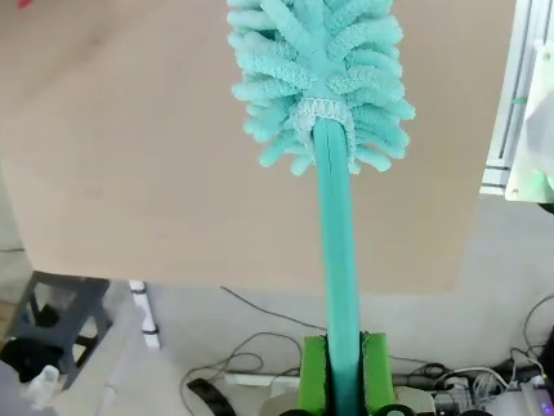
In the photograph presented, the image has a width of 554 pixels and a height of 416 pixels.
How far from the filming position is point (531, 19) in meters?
0.517

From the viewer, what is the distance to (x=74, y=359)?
1592 millimetres

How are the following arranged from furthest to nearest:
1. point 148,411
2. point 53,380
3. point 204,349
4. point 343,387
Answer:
point 148,411 > point 204,349 > point 53,380 > point 343,387

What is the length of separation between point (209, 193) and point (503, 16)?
373mm

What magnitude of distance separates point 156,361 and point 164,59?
1843mm

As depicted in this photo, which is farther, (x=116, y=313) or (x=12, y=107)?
(x=116, y=313)

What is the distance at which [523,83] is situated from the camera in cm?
55.8

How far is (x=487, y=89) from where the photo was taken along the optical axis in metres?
0.442

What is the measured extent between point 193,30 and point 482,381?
6.455 feet

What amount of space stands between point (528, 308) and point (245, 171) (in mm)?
1605

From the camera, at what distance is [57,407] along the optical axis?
2385mm

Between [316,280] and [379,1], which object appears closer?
[379,1]

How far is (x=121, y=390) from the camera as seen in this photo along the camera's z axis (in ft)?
7.199

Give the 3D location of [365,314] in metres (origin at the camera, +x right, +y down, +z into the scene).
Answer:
(0.337, 0.411, 1.744)

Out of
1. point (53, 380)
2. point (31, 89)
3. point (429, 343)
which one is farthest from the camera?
point (429, 343)

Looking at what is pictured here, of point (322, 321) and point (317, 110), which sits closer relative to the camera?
point (317, 110)

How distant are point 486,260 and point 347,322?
1.621 meters

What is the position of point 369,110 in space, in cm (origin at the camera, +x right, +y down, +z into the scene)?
(2.9, -3.2, 14.8)

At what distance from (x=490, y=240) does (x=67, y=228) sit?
54.88 inches

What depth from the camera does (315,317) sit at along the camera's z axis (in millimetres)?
1787

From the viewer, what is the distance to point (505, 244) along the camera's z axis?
152.7 cm

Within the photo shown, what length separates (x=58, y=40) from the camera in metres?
0.456

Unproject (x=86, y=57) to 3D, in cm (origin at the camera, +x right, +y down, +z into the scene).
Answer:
(-20.8, -16.4, 46.4)
